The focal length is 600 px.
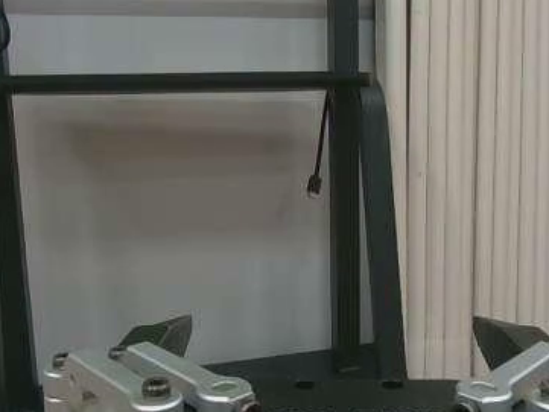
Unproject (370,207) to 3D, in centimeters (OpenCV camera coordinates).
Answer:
(13.3, 0.2, 81.8)

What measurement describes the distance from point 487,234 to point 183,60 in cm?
60.7

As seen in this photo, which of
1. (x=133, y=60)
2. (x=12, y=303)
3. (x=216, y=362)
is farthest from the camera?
(x=216, y=362)

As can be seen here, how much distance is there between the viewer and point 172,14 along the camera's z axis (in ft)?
3.232

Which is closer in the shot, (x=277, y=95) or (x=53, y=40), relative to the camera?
(x=53, y=40)

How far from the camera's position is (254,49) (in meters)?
1.028

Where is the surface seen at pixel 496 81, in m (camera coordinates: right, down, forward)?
(0.379, -0.213, 0.991)

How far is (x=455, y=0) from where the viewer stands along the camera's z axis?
95.5 cm

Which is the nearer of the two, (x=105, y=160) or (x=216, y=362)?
(x=105, y=160)

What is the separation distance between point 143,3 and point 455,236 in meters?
0.654

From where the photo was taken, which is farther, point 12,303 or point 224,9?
point 224,9

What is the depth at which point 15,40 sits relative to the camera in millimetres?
940

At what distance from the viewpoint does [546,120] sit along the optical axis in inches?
40.38

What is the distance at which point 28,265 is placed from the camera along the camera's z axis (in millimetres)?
1004

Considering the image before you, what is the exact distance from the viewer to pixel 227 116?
104.1 centimetres

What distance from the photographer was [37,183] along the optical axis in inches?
38.77

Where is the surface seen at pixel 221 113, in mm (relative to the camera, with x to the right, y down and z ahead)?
(-92, -162, 1038)

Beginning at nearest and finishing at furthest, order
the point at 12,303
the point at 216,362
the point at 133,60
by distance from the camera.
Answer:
the point at 12,303 < the point at 133,60 < the point at 216,362

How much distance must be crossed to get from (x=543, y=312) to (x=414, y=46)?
0.549 metres

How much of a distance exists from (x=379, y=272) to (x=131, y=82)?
1.347 feet

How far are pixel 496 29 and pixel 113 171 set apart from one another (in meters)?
0.688

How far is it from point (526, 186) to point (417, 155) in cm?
22.1

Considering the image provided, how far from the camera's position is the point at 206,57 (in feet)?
3.316
